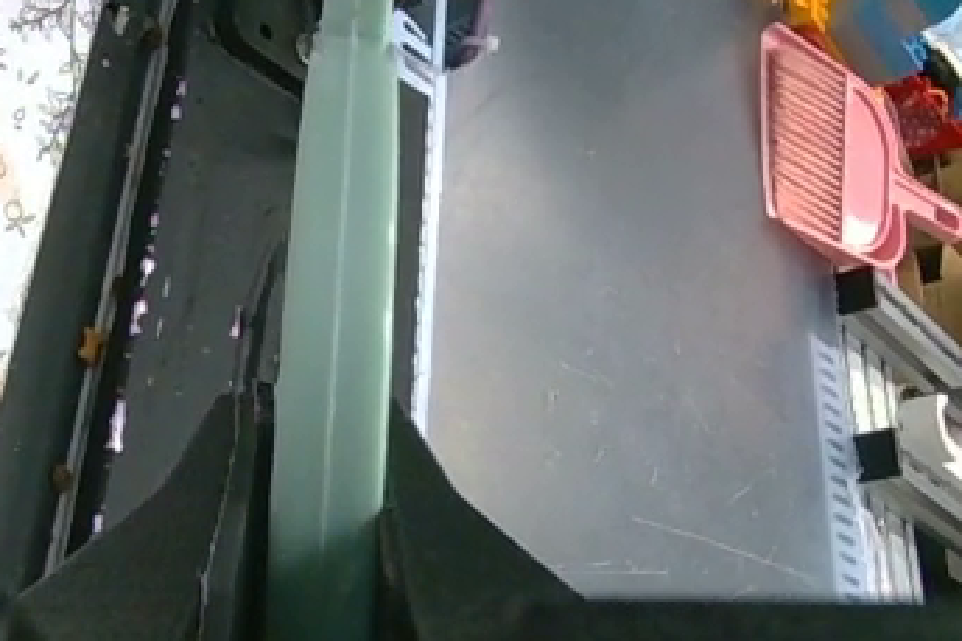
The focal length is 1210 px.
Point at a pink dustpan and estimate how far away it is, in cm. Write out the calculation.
Position in the image: (843, 194)
Edges: (760, 70), (900, 259)
Size in pixels = sqrt((900 - 760)^2 + (259 - 70)^2) = 235 px
Real size: about 15.6 cm
Distance = focal length * real size / size in pixels = 1210 * 15.6 / 235 = 80.3 cm
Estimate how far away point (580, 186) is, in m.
0.57
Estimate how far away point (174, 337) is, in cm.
36.6
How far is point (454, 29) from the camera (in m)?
0.53
